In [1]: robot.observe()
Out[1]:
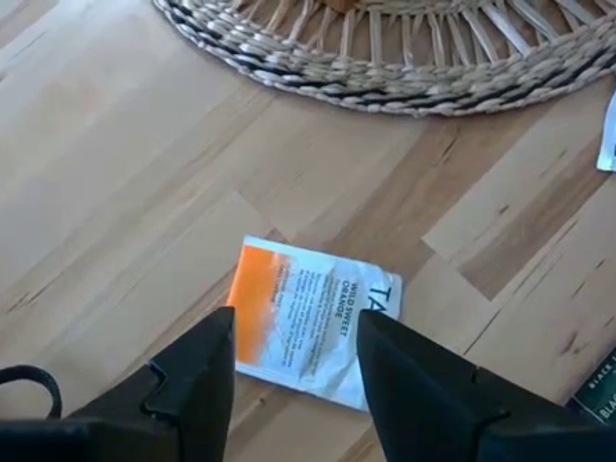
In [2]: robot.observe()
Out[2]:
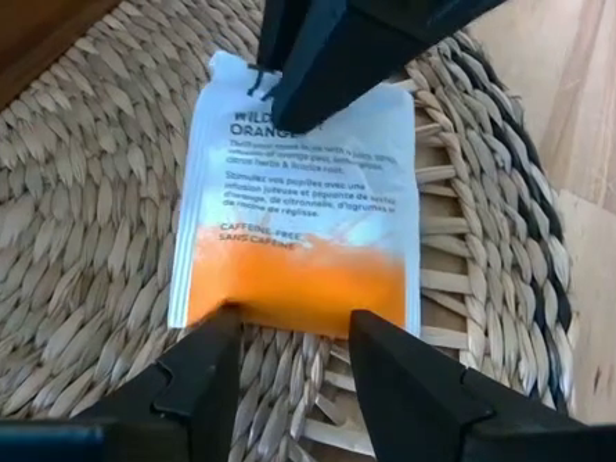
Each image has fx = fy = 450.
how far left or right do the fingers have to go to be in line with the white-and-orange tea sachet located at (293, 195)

2 mm to the left

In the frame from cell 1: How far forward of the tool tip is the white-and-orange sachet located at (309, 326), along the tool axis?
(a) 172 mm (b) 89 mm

b

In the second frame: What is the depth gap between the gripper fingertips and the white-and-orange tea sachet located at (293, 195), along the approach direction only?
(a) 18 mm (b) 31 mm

a

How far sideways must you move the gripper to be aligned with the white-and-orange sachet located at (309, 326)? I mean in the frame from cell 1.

11 mm to the right

